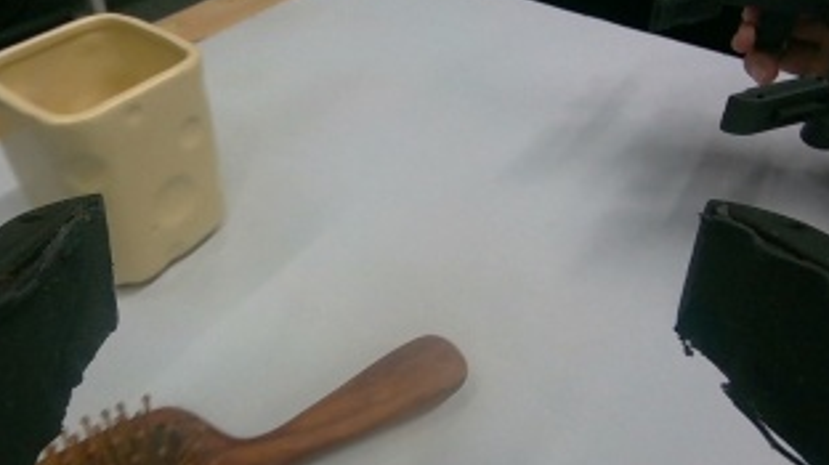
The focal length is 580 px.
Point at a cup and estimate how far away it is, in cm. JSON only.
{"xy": [128, 142], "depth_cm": 25.1}
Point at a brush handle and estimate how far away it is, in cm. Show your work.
Position in the image: (415, 375)
Opposite edges: (246, 462), (460, 355)
Size in the image = sqrt((460 - 246)^2 + (462 - 355)^2) = 239 px
Real size ≈ 10.2 cm
Depth = focal length * real size / size in the image = 580 * 10.2 / 239 = 24.8 cm
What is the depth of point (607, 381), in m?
0.271
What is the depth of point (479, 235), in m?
0.340
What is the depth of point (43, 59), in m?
0.285
